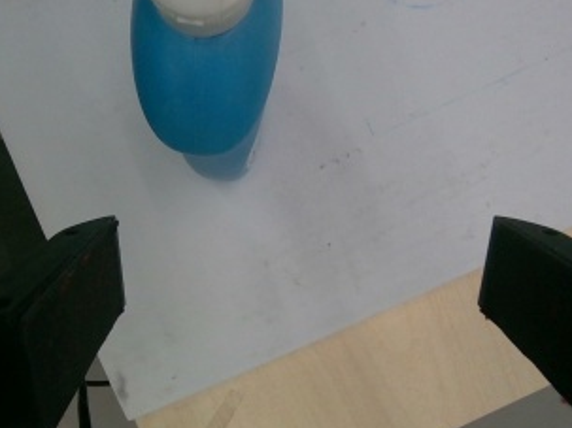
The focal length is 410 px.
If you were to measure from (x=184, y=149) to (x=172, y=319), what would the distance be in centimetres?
18.1

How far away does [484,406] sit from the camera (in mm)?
319

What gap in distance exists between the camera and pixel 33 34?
28.8cm

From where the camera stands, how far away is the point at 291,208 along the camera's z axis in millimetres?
306

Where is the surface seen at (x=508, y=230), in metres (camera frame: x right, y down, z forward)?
(0.047, 0.004, 0.090)

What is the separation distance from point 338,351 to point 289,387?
0.045 m

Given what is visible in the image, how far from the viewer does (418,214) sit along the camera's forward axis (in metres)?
0.314

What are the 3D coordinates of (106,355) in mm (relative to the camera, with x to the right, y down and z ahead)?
(-132, 104, 293)

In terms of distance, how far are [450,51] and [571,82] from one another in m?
0.097

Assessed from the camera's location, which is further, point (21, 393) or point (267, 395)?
point (267, 395)

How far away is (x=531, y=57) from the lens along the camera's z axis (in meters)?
0.322

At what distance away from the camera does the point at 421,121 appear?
31.4cm

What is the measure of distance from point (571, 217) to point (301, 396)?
0.246m

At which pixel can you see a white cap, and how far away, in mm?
[201, 4], 115 mm

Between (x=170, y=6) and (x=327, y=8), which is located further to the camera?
(x=327, y=8)

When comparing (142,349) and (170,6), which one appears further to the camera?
(142,349)

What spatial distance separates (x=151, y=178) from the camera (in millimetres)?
297

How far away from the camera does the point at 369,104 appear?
12.23 inches
